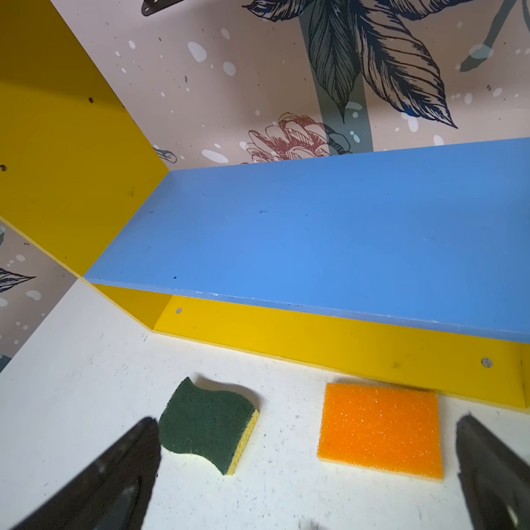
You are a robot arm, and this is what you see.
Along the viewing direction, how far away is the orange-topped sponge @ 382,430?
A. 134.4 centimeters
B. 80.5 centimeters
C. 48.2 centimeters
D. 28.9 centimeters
D. 28.9 centimeters
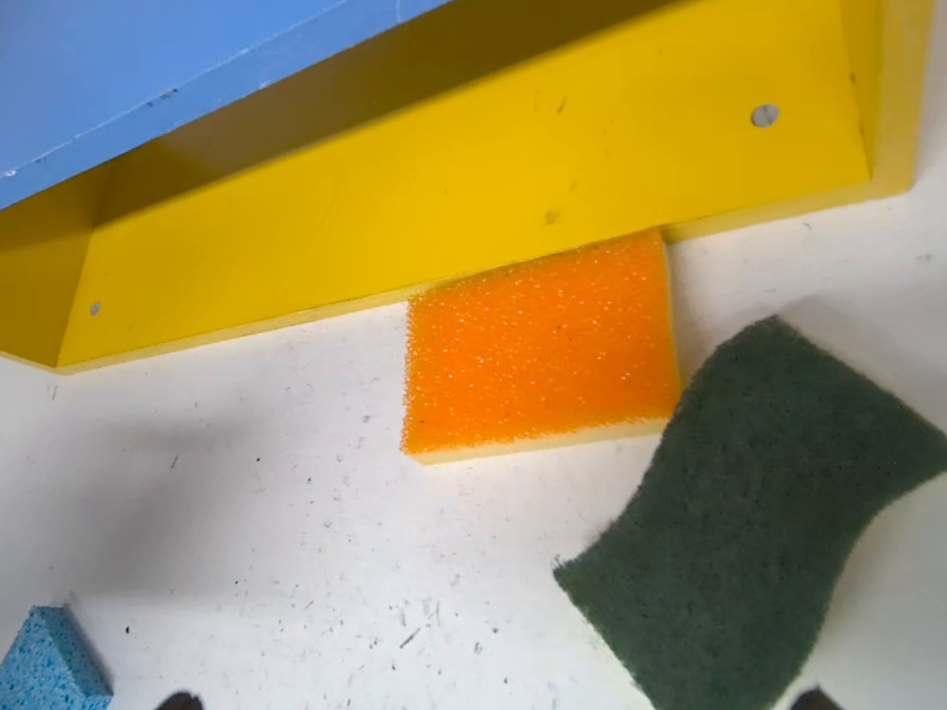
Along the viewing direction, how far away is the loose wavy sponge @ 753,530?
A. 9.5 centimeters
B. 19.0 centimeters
B. 19.0 centimeters
